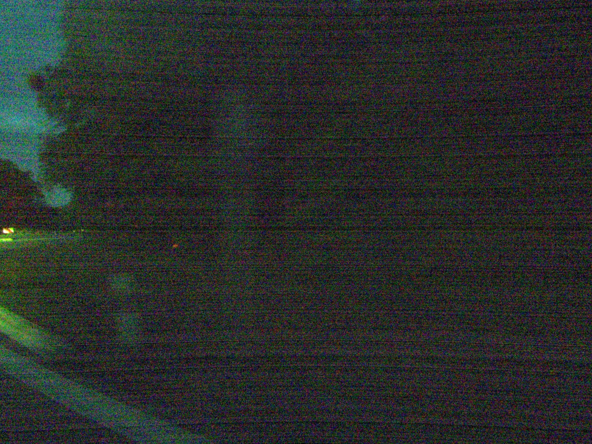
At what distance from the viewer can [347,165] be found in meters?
7.49

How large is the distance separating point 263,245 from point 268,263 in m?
0.56

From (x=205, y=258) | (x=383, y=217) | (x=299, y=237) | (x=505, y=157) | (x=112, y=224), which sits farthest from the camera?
(x=112, y=224)

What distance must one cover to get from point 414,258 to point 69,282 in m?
9.46

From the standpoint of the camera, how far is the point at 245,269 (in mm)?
8429

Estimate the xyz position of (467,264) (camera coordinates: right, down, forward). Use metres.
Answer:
(2.76, 0.66, 5.71)

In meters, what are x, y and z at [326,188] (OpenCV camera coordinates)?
(0.56, -0.58, 6.58)

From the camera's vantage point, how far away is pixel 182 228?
1049cm

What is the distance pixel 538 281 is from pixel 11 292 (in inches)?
404

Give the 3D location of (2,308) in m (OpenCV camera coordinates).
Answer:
(-5.18, 1.47, 6.63)

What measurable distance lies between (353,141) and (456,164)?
75.1 inches

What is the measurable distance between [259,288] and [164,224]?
5.64m

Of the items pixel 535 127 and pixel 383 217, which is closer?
pixel 535 127

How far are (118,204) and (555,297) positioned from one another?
42.7 feet

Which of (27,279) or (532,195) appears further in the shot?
(27,279)

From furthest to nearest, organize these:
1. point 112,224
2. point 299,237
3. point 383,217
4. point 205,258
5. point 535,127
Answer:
1. point 112,224
2. point 205,258
3. point 299,237
4. point 383,217
5. point 535,127

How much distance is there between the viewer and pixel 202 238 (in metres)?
10.6

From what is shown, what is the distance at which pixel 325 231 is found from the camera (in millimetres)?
7027

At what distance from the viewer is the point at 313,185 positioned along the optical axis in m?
6.77

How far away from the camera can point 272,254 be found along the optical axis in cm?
781

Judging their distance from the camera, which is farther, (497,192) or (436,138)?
(436,138)

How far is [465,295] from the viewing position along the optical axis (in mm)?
5448

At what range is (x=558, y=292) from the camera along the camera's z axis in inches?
192
